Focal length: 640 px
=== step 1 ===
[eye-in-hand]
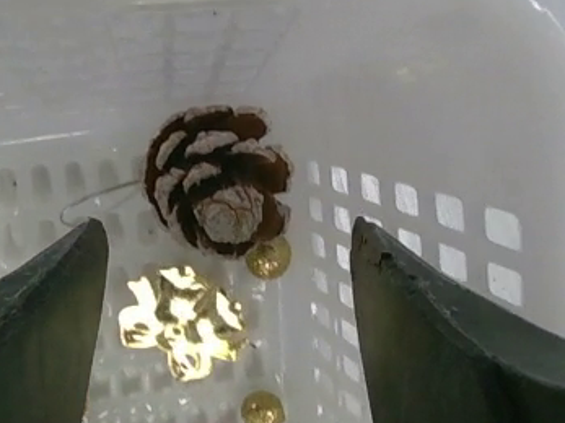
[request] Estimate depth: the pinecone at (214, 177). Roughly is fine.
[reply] 153 mm
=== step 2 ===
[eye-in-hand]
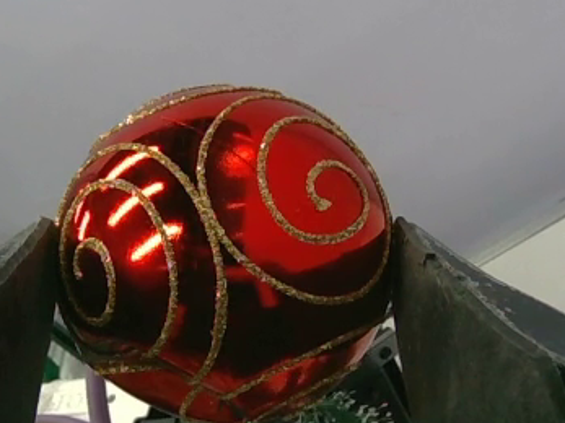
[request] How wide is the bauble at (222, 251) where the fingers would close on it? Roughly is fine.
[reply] 69 mm
